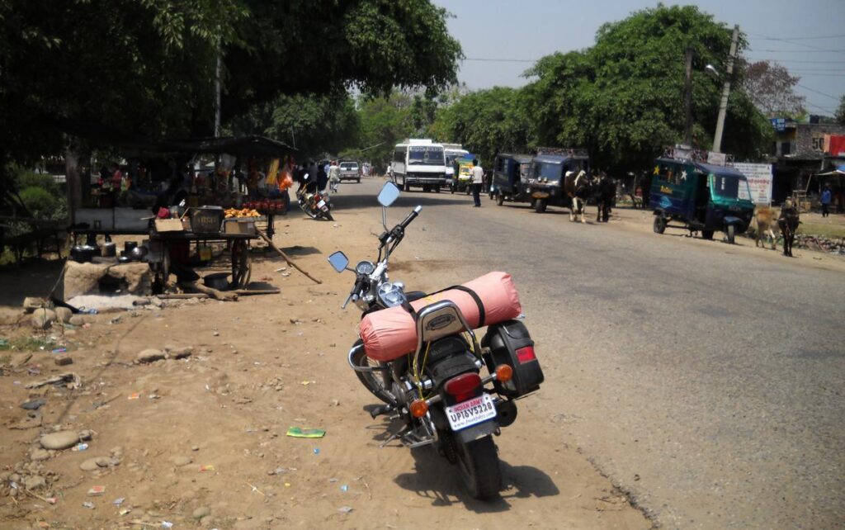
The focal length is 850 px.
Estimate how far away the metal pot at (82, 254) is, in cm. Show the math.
Opposite edges: (69, 254), (98, 253)
Physical span ≈ 39.2 cm
Span in the image = √((98 - 69)² + (254 - 253)²) = 29 px
Distance = focal length · physical span / span in the image = 850 · 39.2 / 29 = 1149.0 cm
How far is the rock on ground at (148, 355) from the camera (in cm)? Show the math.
Opposite edges: (135, 359), (165, 355)
Physical span ≈ 27.7 cm
Span in the image = √((165 - 135)² + (359 - 355)²) = 30 px
Distance = focal length · physical span / span in the image = 850 · 27.7 / 30 = 784.8 cm
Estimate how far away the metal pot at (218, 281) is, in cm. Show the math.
Opposite edges: (203, 281), (229, 281)
Physical span ≈ 36.8 cm
Span in the image = 229 - 203 = 26 px
Distance = focal length · physical span / span in the image = 850 · 36.8 / 26 = 1203.1 cm
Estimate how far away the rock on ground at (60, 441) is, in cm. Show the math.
Opposite edges: (40, 444), (80, 436)
Physical span ≈ 27.0 cm
Span in the image = √((80 - 40)² + (444 - 436)²) = 41 px
Distance = focal length · physical span / span in the image = 850 · 27.0 / 41 = 559.8 cm
